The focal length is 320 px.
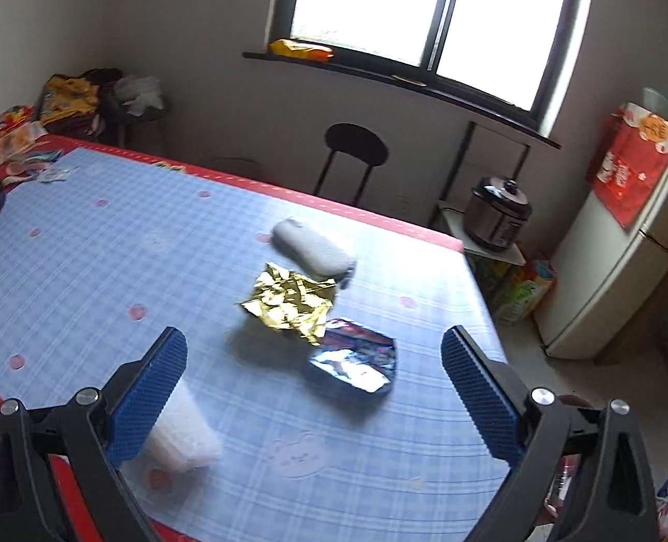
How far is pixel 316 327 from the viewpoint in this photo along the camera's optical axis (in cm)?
41.3

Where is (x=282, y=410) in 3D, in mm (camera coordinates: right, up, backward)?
(-57, -162, -342)

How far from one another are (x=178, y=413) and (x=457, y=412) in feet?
1.096

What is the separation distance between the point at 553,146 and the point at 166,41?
6.421 feet

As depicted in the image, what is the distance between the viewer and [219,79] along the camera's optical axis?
1.152 metres

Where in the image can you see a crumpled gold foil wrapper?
(289,304)

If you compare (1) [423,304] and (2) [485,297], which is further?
(2) [485,297]

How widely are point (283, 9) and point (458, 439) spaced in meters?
1.551

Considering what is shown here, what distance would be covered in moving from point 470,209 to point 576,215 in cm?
90.7

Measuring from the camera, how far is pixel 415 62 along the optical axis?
48.01 inches

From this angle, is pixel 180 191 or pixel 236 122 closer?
pixel 180 191

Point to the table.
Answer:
[108, 242]

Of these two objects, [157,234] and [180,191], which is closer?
[157,234]

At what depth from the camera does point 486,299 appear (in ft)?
4.985

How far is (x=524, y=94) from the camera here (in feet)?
4.174

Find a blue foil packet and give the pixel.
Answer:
[354,361]

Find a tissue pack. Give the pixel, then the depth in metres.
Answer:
(183, 439), 0.237 metres

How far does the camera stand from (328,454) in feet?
1.026

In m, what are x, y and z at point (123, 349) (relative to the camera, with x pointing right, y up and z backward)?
(-0.264, -0.107, -0.335)

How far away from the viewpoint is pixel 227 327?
40.6 centimetres

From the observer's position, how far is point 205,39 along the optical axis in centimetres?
102.0
